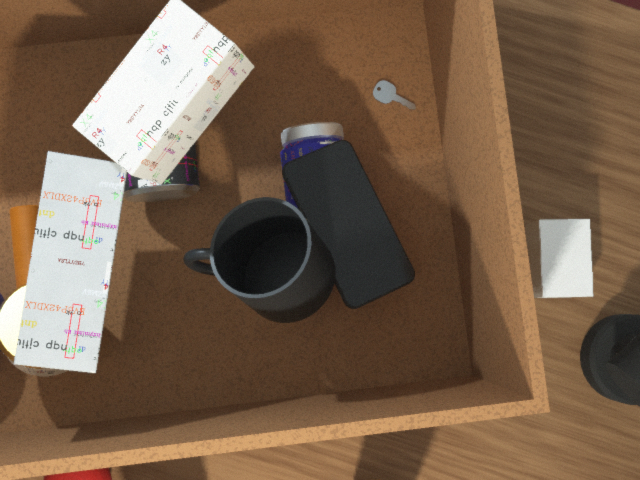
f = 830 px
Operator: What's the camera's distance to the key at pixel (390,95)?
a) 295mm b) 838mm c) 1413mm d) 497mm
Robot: b)
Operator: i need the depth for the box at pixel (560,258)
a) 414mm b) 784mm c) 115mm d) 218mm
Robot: b)
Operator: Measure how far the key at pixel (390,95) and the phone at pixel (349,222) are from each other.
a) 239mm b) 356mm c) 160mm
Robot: c)
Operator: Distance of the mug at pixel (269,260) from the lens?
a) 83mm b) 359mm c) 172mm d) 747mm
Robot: d)
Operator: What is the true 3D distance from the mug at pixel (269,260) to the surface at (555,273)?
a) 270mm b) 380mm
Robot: a)
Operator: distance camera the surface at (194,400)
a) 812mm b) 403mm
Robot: a)
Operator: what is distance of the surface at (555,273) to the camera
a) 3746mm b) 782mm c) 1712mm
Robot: b)
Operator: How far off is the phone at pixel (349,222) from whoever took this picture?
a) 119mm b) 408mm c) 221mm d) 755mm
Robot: d)
